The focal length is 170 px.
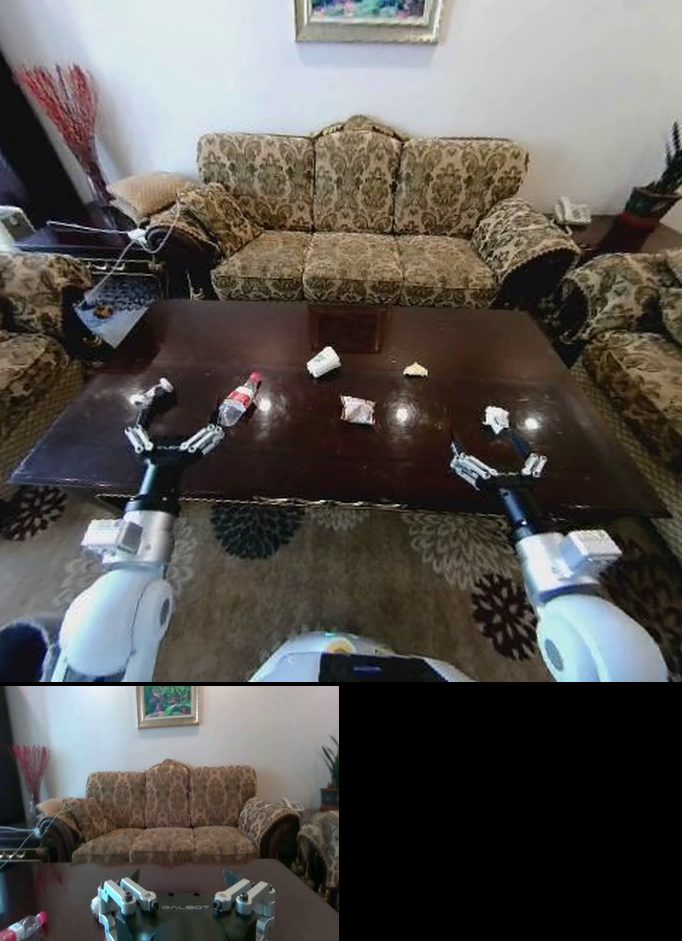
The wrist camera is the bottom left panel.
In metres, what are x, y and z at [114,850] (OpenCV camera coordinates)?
(-0.481, 0.217, 1.461)

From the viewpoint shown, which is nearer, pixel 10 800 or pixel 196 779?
pixel 196 779

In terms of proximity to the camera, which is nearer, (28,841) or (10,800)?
(28,841)

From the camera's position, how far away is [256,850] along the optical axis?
1365 mm

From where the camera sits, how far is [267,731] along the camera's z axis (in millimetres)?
2115

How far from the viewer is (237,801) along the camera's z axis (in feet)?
6.185

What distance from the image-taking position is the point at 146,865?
3.345ft

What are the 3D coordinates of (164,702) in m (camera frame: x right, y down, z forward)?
(-0.077, -1.074, 2.154)

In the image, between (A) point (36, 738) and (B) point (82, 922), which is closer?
(B) point (82, 922)

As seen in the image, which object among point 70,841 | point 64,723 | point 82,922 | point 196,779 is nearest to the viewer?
point 82,922

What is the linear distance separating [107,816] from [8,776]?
4.962ft

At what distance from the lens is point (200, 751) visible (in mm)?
2209

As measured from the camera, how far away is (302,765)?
212.6cm

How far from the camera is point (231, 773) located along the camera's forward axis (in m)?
1.914

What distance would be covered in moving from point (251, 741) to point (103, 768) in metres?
1.935

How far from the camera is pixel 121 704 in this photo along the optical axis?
2.212m

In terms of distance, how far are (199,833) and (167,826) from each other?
42.6cm

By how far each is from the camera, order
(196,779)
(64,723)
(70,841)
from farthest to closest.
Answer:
1. (64,723)
2. (196,779)
3. (70,841)

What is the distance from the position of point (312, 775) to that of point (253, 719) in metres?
0.900

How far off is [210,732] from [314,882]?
158.4cm

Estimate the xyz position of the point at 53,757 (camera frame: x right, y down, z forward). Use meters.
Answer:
(-1.622, -0.608, 2.354)

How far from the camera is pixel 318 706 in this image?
203.9cm

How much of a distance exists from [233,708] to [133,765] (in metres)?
1.376
